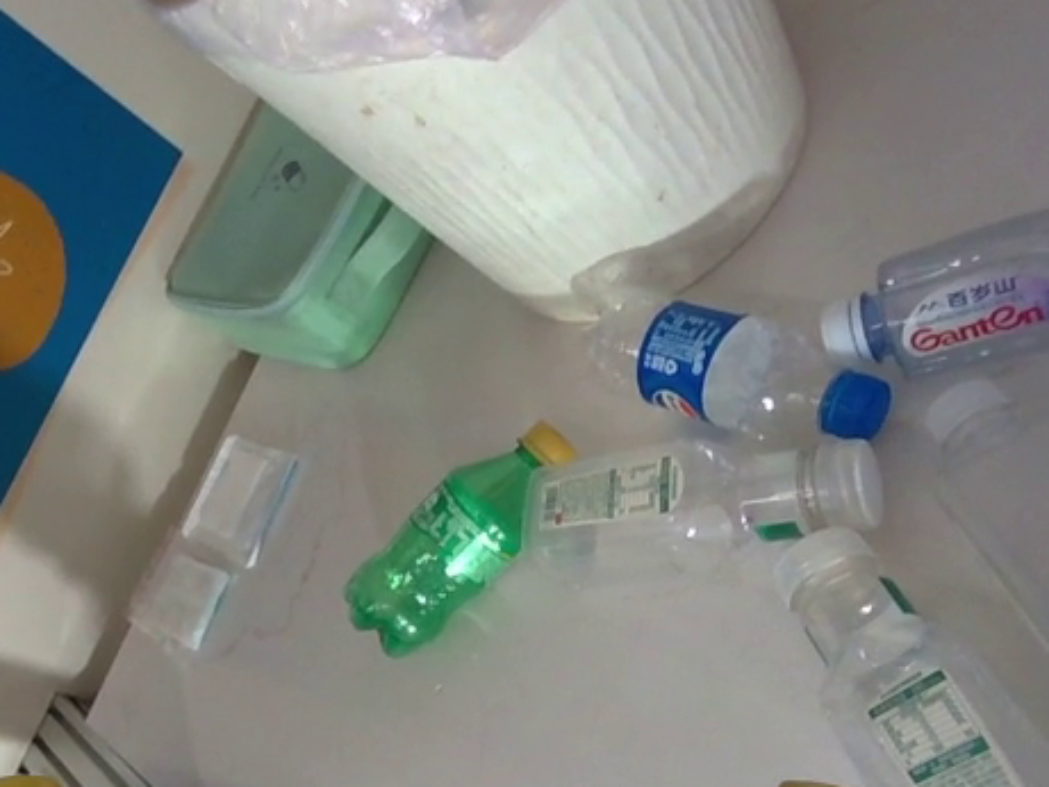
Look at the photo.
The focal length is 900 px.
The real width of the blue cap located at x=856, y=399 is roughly 2.9 centimeters.
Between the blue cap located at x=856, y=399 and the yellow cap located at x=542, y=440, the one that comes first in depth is the blue cap.
